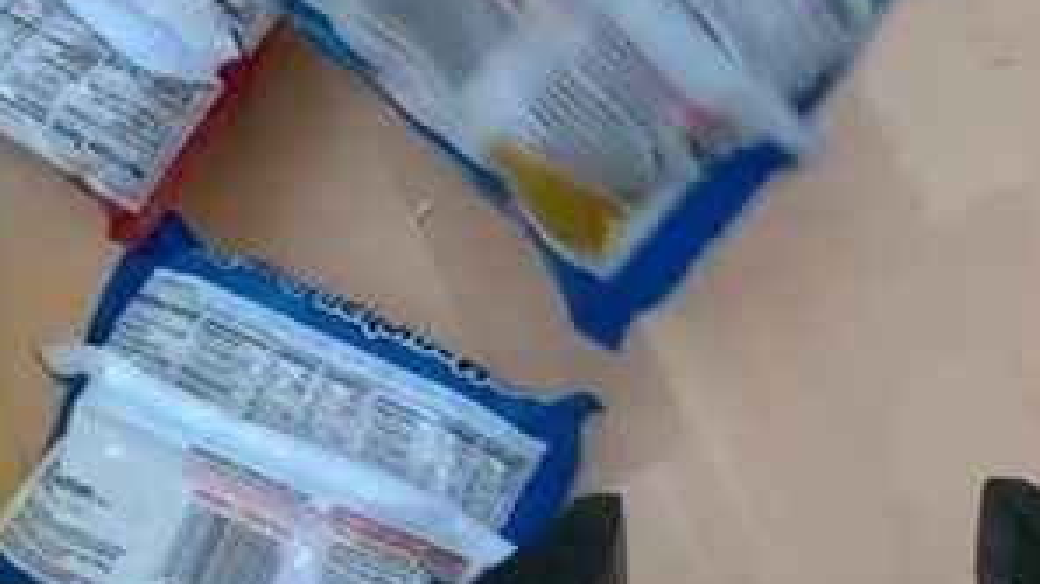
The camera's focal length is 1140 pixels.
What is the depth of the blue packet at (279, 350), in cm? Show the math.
Physical size ≈ 14.3 cm
Edge pixels: (108, 277), (571, 477)
Size in pixels = √((571 - 108)² + (477 - 277)²) = 504 px
Distance from the camera = focal length × physical size / size in pixels = 1140 × 14.3 / 504 = 32.3 cm
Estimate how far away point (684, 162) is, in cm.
24.6
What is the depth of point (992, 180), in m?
0.347
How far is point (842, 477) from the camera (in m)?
0.334
